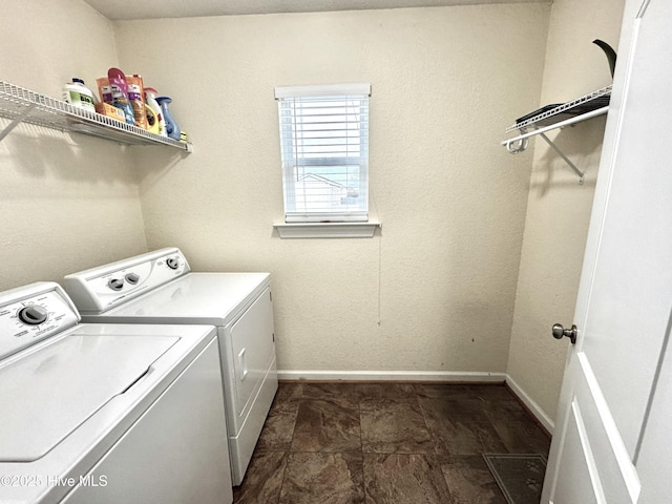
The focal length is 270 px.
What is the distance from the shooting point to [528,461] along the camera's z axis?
1.42 meters

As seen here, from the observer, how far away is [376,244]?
1863 mm

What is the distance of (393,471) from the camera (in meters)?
1.36

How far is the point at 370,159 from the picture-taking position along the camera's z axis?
1760 mm

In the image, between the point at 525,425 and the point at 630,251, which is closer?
the point at 630,251

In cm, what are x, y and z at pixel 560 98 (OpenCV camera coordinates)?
(124, -85, 149)

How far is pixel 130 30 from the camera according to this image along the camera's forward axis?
168 cm

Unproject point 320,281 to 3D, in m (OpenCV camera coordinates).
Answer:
(-0.11, 0.21, 1.94)

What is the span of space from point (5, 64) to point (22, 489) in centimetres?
163

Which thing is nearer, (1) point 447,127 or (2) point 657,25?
(2) point 657,25

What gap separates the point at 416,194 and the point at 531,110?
0.83 m

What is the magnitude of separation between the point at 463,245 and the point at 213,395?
167cm

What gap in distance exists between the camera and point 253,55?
1.67m

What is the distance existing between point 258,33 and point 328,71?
48cm

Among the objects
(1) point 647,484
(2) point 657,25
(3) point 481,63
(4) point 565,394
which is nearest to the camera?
(1) point 647,484

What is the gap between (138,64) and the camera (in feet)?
5.61

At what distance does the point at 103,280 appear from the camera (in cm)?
121

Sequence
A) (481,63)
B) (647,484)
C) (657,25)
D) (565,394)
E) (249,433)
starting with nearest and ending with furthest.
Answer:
(647,484), (657,25), (565,394), (249,433), (481,63)

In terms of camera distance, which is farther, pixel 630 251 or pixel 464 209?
pixel 464 209

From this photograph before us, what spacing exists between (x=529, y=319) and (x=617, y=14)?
5.15 feet

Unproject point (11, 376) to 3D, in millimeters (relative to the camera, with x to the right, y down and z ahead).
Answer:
(-895, 343, 745)

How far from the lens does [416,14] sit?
1592 millimetres

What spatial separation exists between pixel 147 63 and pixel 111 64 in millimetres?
205
